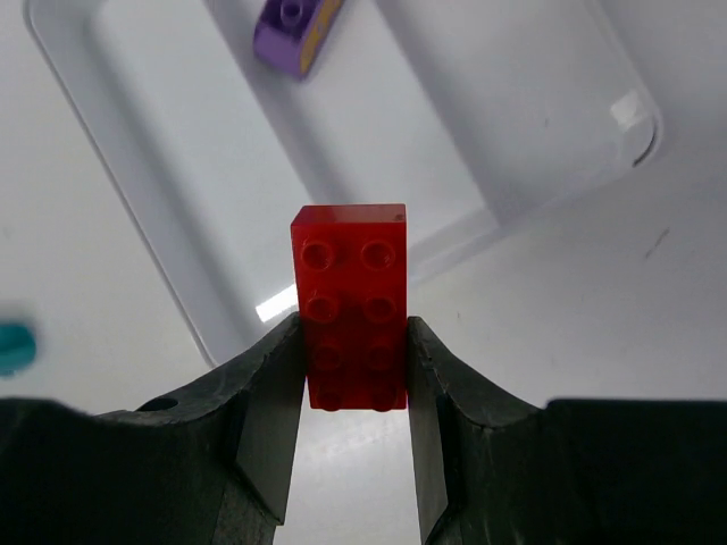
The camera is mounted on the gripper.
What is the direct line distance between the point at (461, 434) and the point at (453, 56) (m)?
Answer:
0.238 m
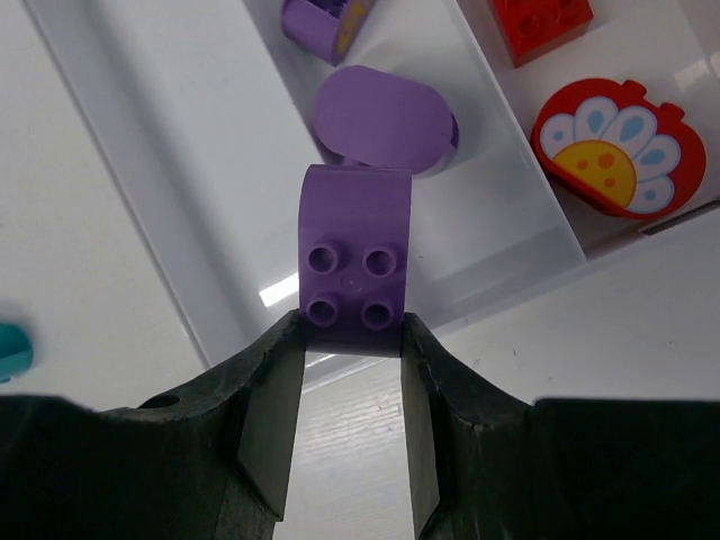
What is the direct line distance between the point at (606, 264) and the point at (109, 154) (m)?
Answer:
0.255 m
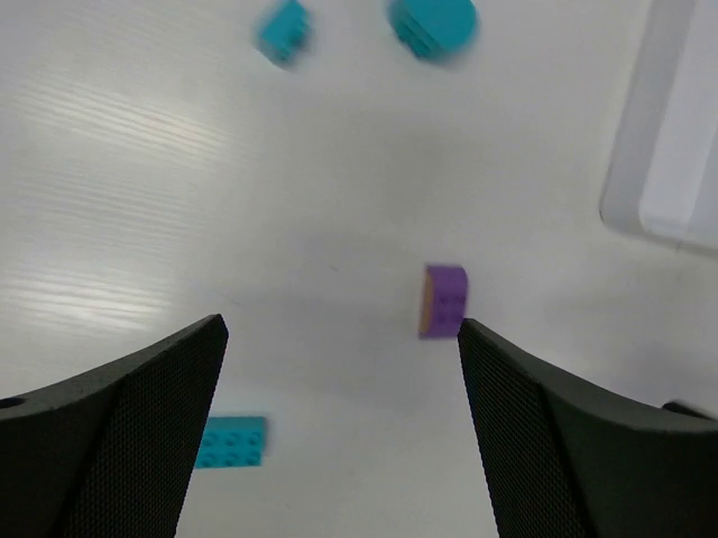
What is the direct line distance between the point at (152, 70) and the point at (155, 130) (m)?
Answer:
0.038 m
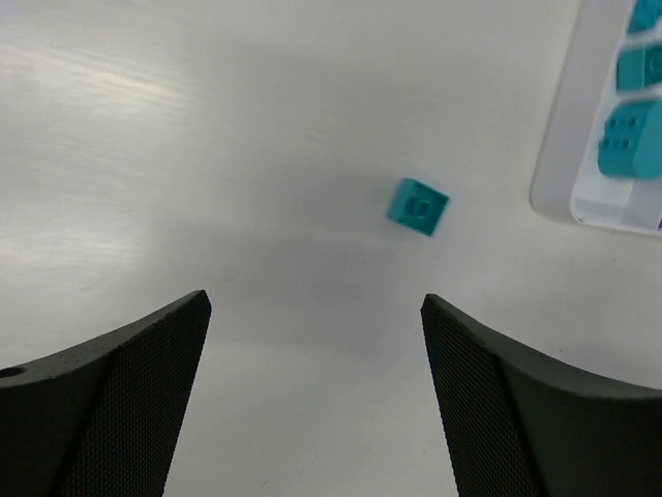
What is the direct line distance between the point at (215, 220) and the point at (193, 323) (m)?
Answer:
0.138 m
